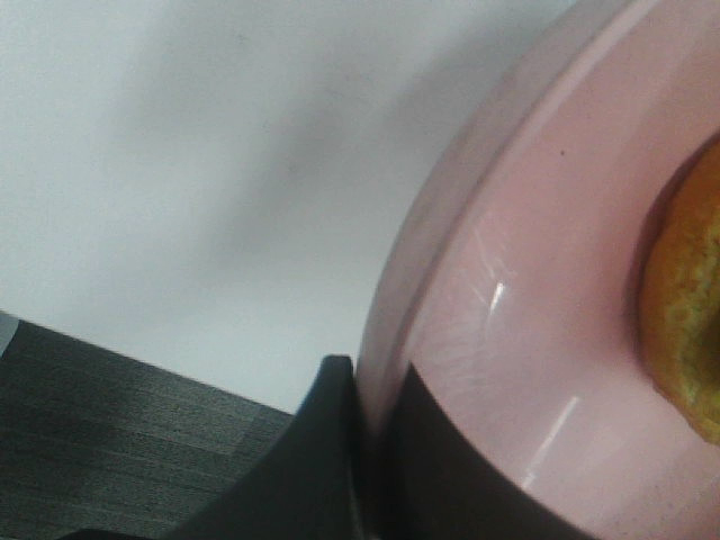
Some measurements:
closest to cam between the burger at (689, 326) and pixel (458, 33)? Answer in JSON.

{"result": "burger at (689, 326)"}

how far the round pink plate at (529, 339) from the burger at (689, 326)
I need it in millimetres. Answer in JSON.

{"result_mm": 40}

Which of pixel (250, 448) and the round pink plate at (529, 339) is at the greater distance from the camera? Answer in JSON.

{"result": "pixel (250, 448)"}

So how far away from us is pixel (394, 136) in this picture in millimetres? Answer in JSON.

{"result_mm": 219}

